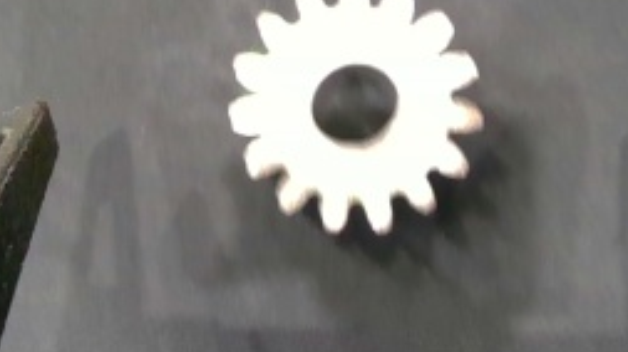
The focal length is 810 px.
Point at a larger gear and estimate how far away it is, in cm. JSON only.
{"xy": [353, 172], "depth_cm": 13.9}
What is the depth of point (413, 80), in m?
0.139
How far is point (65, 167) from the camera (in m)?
0.165
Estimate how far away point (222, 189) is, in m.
0.164
